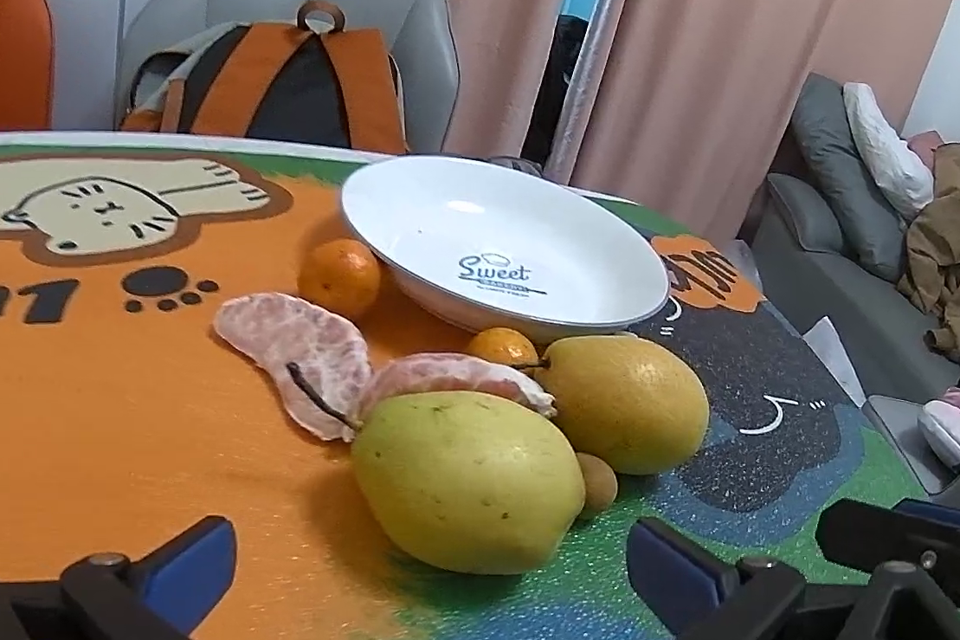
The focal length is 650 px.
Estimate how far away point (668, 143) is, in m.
1.718
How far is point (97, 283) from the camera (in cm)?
31.3
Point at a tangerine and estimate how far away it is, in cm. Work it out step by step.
Pixel: (340, 279)
Edges: (304, 259), (381, 290)
Size in the image = √((381 - 304)² + (290 - 259)²) = 83 px
True size ≈ 4.1 cm
Distance = focal length × true size / size in the image = 650 × 4.1 / 83 = 32.1 cm
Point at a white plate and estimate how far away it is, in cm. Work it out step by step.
Pixel: (405, 201)
Edges: (341, 206), (666, 300)
Size in the image = √((666 - 341)² + (300 - 206)²) = 338 px
True size ≈ 19.5 cm
Distance = focal length × true size / size in the image = 650 × 19.5 / 338 = 37.5 cm
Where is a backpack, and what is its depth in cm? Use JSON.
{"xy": [301, 88], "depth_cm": 71.6}
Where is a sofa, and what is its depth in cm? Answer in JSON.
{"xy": [866, 251], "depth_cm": 166.6}
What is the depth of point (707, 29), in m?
1.496
